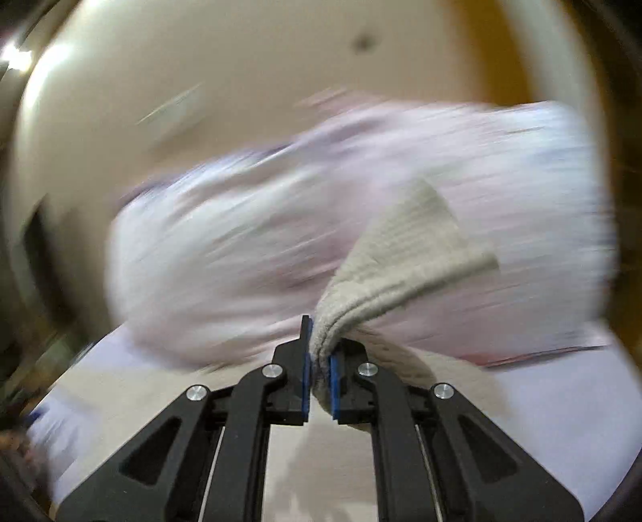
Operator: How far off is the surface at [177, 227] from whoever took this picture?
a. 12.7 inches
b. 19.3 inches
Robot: a
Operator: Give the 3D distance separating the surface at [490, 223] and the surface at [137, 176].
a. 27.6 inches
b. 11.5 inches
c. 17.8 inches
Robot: a
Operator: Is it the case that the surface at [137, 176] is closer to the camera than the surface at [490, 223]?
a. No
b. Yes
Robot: a
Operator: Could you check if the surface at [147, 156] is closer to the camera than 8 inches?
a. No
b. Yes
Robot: a
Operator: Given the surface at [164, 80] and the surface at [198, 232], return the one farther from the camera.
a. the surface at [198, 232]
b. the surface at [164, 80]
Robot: b
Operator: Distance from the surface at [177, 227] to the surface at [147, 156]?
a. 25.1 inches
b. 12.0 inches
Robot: b
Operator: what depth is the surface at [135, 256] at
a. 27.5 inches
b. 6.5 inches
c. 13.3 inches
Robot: c
